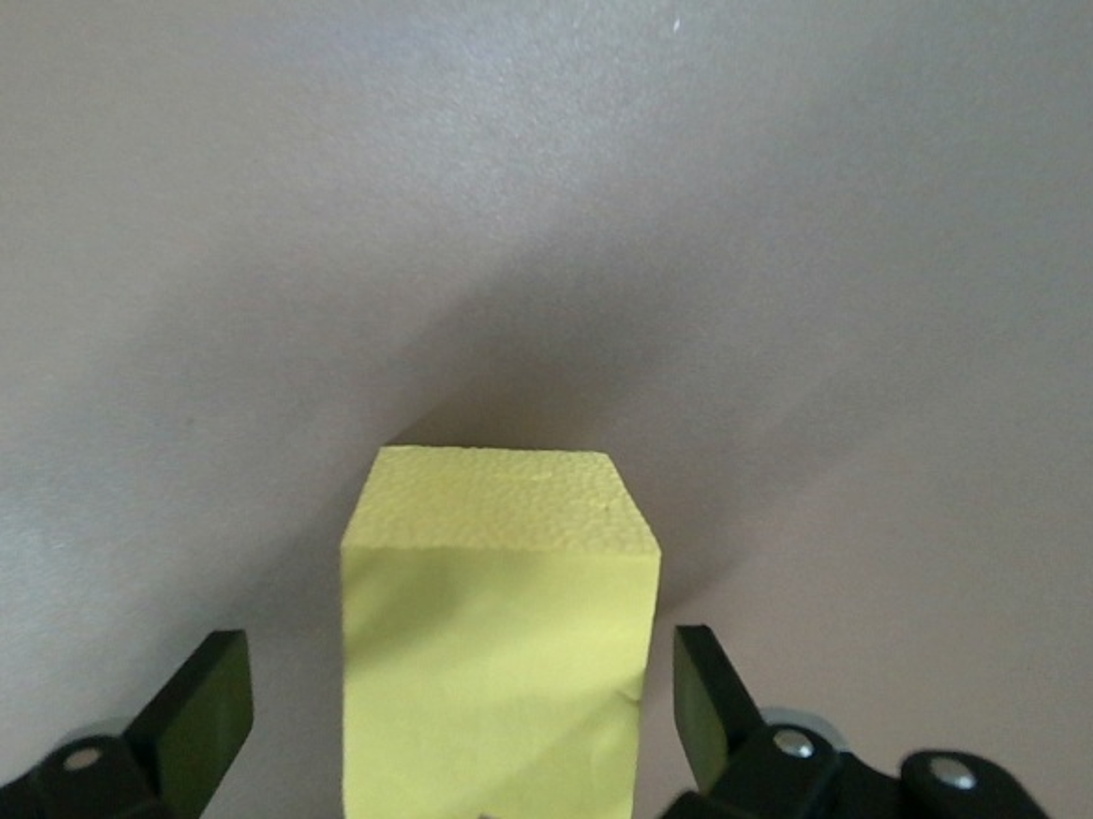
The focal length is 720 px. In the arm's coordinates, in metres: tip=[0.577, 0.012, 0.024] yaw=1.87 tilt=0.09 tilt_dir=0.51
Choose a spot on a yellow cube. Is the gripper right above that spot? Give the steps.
Yellow cube: pixel (498, 654)
Going straight down, the gripper lands at: (463, 637)
Gap right in the picture ≈ 0.008 m
Gap up in the picture ≈ 0.016 m, ignoring height (the point only appears below the landing spot because of the viewpoint)
Picture right, in the arm's axes = (cos(yaw), sin(yaw)) = (cos(1.87), sin(1.87)) = (-0.295, 0.956)
Picture up, in the arm's axes = (-sin(yaw), cos(yaw)) = (-0.956, -0.295)
Move = gap right × picture right + gap up × picture up = 0.008 × (-0.295, 0.956) + 0.016 × (-0.956, -0.295) = (-0.018, 0.003) m
New position = tip + move = (0.577, 0.012) + (-0.018, 0.003) = (0.559, 0.015) m
Distance to move = √((-0.018)² + 0.003²) = 0.018 m
Lined up (within 0.02 m)? 0.018 < 0.02, so yes
